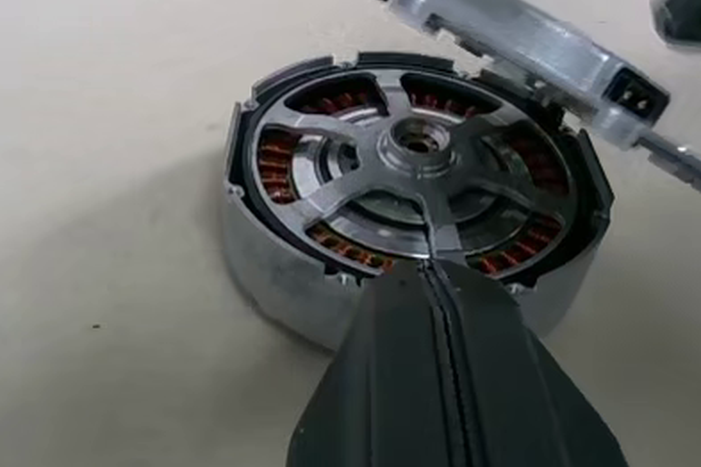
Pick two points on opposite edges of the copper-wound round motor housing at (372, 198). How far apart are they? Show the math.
Actual size ≈ 8.8 cm
Edges: (223, 209), (606, 183)
Size in the image = √((606 - 223)² + (209 - 183)²) = 384 px
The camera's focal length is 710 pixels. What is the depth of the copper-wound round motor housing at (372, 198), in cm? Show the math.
Distance from the camera = focal length · actual size / size in the image = 710 · 8.8 / 384 = 16.3 cm
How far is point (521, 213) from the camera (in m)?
0.160
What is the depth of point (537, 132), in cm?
17.6
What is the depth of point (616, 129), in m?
0.136
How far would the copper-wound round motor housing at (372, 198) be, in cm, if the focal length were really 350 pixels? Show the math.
Distance from the camera = focal length · actual size / size in the image = 350 · 8.8 / 384 = 8.0 cm
